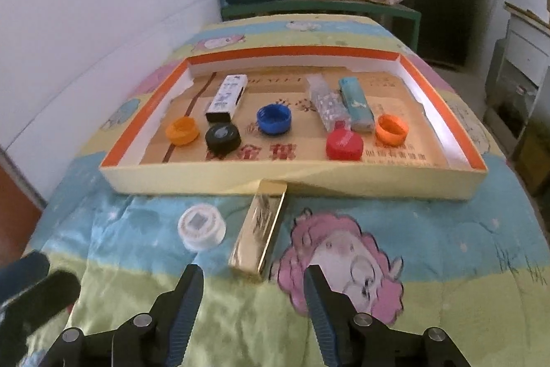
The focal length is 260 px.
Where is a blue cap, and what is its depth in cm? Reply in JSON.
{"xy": [275, 117], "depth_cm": 22.0}
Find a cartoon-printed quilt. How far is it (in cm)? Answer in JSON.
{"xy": [470, 269], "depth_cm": 11.9}
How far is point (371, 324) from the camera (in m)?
0.071
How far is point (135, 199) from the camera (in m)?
0.191
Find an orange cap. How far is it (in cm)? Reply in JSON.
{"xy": [182, 130], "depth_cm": 22.6}
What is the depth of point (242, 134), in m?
0.221
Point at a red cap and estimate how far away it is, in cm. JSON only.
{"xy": [343, 143], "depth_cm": 18.1}
